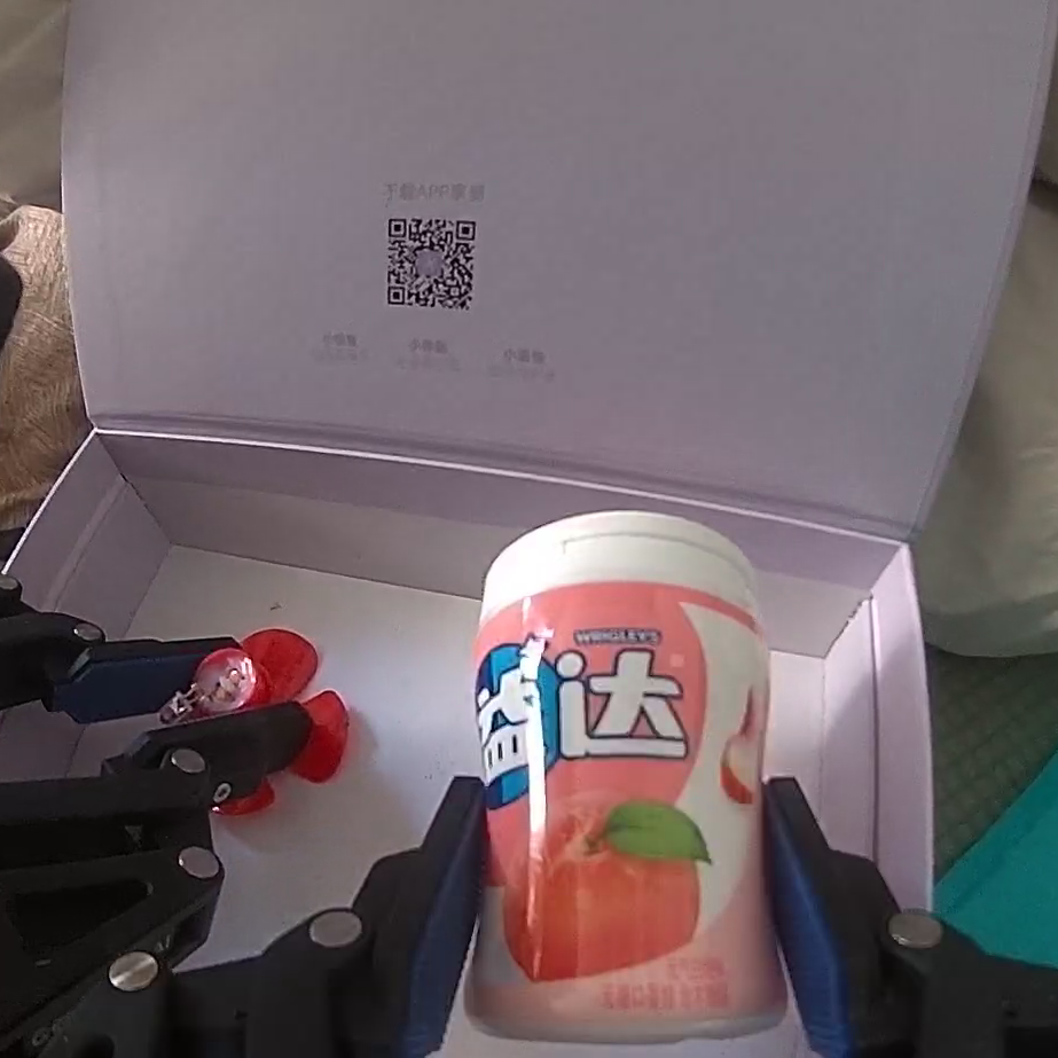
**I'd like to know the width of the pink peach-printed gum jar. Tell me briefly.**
In reality, the pink peach-printed gum jar is 4.2 centimeters wide.

